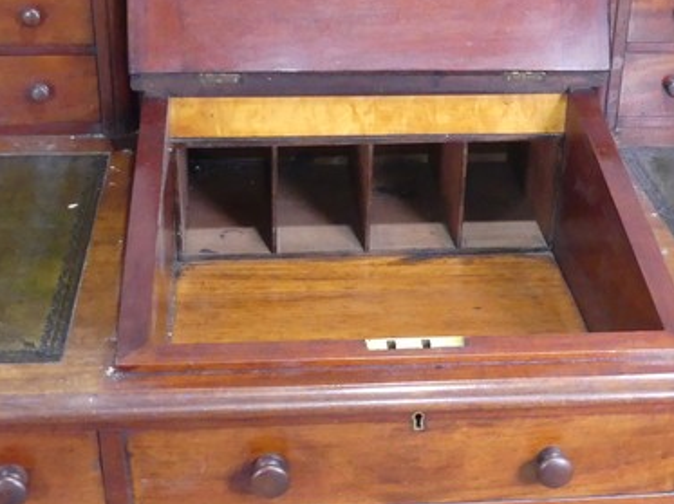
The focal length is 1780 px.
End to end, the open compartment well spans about 0.55 meters.
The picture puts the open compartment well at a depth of 1.92 meters.
